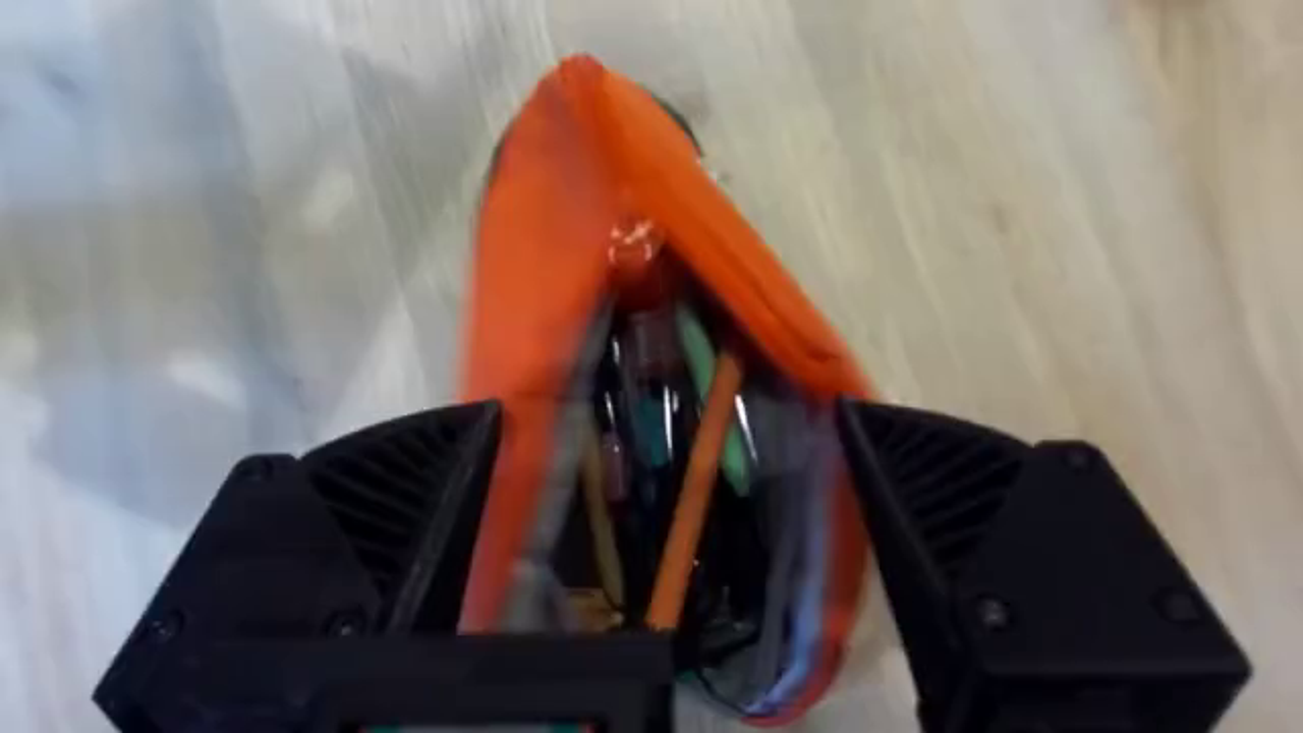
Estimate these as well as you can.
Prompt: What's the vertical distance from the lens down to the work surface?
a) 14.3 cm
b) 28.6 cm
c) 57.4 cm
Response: b) 28.6 cm

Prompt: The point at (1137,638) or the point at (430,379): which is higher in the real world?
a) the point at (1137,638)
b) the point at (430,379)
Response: a) the point at (1137,638)

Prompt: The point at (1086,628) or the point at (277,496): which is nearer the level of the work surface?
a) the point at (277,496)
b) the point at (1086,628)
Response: a) the point at (277,496)

